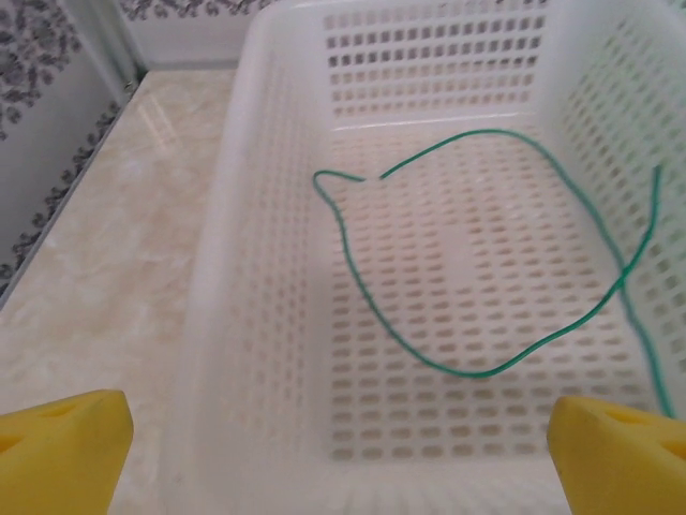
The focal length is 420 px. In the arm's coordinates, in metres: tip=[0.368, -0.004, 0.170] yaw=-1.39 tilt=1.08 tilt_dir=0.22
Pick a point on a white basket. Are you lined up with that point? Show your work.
White basket: at (306, 415)
Going straight down, the gripper lands at: (355, 499)
Offset right in the image ≈ -0.027 m
Offset up in the image ≈ 0.041 m
Image right, in the arm's axes = (cos(yaw), sin(yaw)) = (cos(-1.39), sin(-1.39)) = (0.180, -0.984)
Image up, in the arm's axes = (-sin(yaw), cos(yaw)) = (0.984, 0.180)
Move = offset right * image right + offset up * image up = -0.027 * (0.180, -0.984) + 0.041 * (0.984, 0.180) = (0.035, 0.034) m
Target = tip + move = (0.368, -0.004) + (0.035, 0.034) = (0.403, 0.030) m
Length of the move = sqrt(0.035^2 + 0.034^2) = 0.049 m
Lined up (within 0.02 m)? 0.049 >= 0.02, so no
